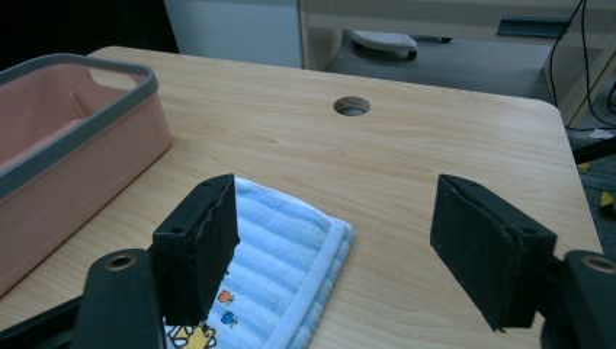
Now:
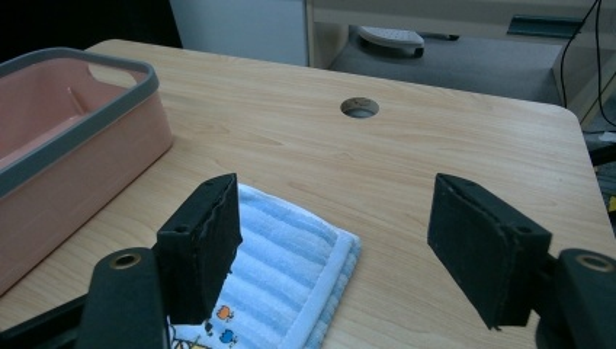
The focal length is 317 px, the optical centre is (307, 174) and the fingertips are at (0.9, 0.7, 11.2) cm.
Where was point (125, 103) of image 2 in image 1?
[125, 105]
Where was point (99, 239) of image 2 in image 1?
[103, 233]
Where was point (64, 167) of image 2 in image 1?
[70, 165]
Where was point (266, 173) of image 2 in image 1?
[263, 169]
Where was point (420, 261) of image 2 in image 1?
[410, 246]
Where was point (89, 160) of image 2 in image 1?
[93, 158]
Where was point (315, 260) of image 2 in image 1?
[310, 246]
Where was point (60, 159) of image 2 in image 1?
[66, 156]
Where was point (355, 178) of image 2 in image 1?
[348, 171]
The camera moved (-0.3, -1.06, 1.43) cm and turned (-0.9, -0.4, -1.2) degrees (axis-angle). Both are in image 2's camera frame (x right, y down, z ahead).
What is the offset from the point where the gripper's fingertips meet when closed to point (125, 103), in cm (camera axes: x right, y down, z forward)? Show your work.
Match in image 1: (125, 105)
Lens distortion: small
Without the rotation = (125, 105) rotated by (0.9, 0.4, 1.2) degrees = (129, 96)
Shift in y = 96 - 103 = -7 px, too small to triangulate
Estimated depth ≈ 28.7 cm
Right of the camera = (x - centre x) · depth / focal length = (125 - 307) · 28.7 / 317 = -16.5 cm
Down from the camera = (y - centre y) · depth / focal length = (103 - 174) · 28.7 / 317 = -6.4 cm
Offset = (right, down, depth) - fingertips = (-16.5, -6.4, 28.7) - (0.9, 0.7, 11.2) = (-17.4, -7.1, 17.5) cm
Between the fingers? no
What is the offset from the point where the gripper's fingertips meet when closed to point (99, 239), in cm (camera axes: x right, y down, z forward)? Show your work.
Match in image 1: (103, 233)
Lens distortion: small, but the shift is too small to rely on once the turn is undone
Estimated depth ≈ 27.9 cm
Right of the camera ≈ -18.5 cm
Down from the camera ≈ 5.8 cm
Offset = (right, down, depth) - fingertips = (-18.5, 5.8, 27.9) - (0.9, 0.7, 11.2) = (-19.4, 5.1, 16.7) cm
Between the fingers? no
